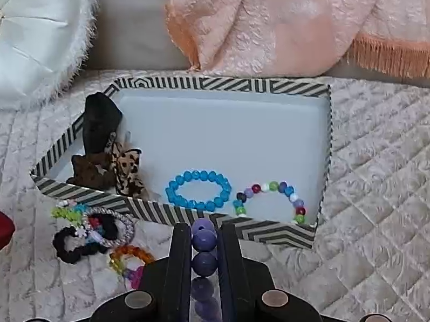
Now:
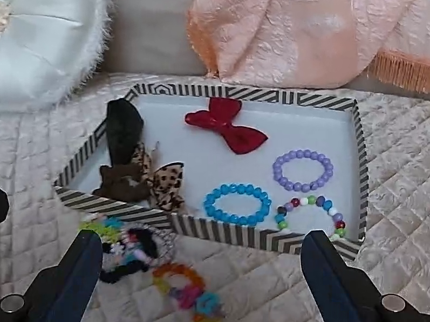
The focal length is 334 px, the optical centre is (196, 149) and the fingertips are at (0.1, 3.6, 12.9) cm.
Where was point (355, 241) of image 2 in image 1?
[310, 228]
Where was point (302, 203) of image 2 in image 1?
[263, 189]
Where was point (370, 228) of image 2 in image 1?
[335, 216]
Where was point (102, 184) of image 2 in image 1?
[75, 173]
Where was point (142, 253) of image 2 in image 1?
[99, 235]
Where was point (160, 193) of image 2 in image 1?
[123, 179]
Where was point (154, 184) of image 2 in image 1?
[118, 171]
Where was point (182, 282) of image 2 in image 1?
[136, 264]
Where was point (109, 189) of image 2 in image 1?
[80, 177]
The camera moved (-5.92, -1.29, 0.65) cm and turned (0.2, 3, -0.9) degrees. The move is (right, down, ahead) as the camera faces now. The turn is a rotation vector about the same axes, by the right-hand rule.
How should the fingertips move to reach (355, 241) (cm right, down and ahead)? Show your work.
Match in image 1: (310, 228)
Lens distortion: too large to triangulate
Depth ≈ 25.1 cm
Right of the camera ≈ 13.4 cm
Down from the camera ≈ 7.7 cm
From the fingertips = (right, down, depth) − fingertips = (13.4, 7.7, 25.1) − (0.1, 3.6, 12.9) = (13.3, 4.1, 12.2) cm
Between the fingers? no
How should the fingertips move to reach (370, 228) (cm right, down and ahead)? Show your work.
Match in image 1: (335, 216)
Lens distortion: too large to triangulate
Depth ≈ 29.8 cm
Right of the camera ≈ 17.7 cm
Down from the camera ≈ 8.0 cm
From the fingertips = (right, down, depth) − fingertips = (17.7, 8.0, 29.8) − (0.1, 3.6, 12.9) = (17.6, 4.4, 16.9) cm
Between the fingers? no
